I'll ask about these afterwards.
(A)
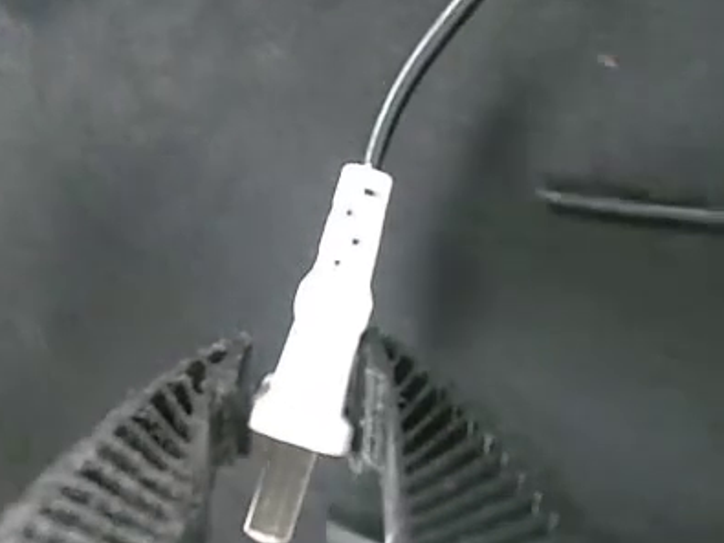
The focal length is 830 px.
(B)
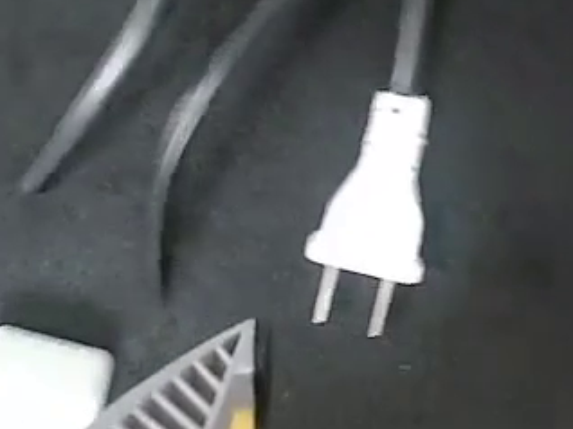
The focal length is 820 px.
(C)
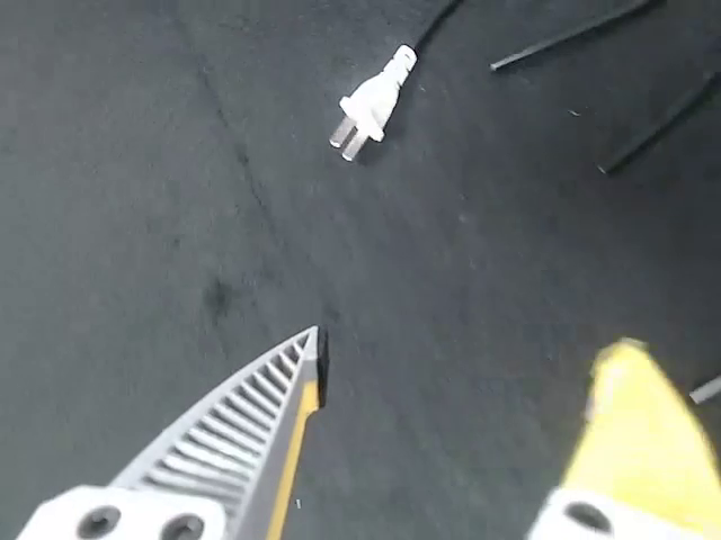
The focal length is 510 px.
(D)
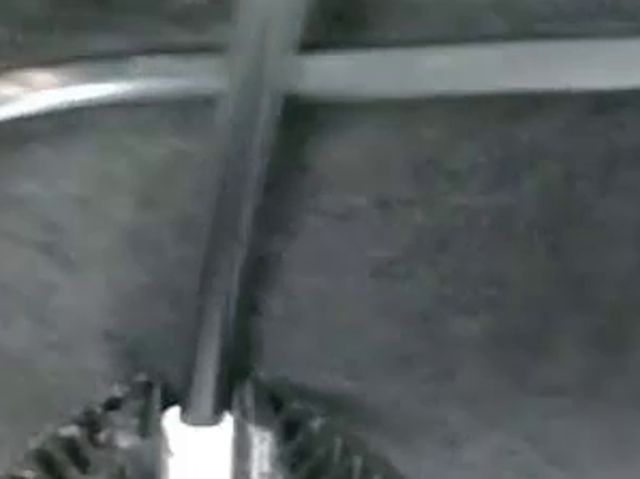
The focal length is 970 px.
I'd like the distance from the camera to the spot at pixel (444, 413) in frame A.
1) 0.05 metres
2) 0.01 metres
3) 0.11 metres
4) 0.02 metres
3)
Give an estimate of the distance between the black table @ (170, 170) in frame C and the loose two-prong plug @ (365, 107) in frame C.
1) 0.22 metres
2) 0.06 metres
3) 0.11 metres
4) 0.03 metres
3)
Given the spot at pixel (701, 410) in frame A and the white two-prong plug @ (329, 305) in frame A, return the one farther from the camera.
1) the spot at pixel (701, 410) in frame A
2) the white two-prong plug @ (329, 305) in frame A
1)
